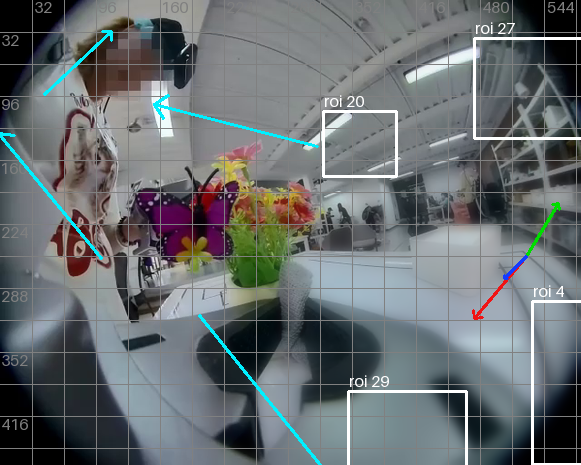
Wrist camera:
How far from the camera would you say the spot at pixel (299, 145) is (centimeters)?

308

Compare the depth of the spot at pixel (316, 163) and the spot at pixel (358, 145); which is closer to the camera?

spot at pixel (358, 145)

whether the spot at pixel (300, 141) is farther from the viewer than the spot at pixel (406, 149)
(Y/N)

N.

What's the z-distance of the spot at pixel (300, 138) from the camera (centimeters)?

277

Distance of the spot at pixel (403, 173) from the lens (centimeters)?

441

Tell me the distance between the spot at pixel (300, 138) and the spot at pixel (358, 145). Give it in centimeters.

176

